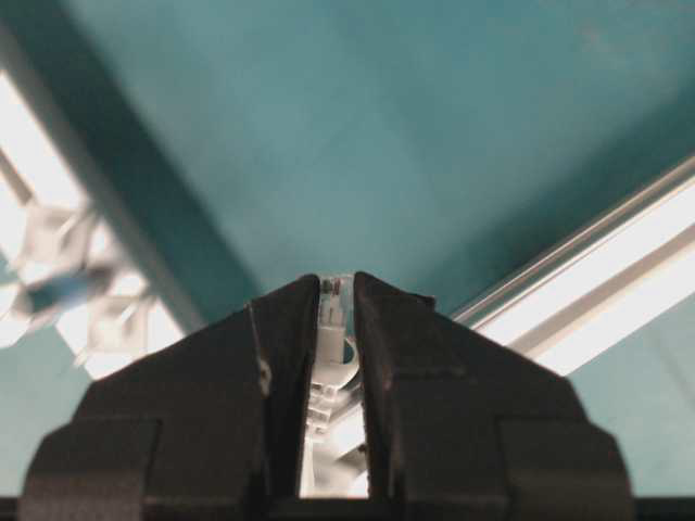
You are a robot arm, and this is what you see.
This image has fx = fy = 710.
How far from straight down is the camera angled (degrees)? 5 degrees
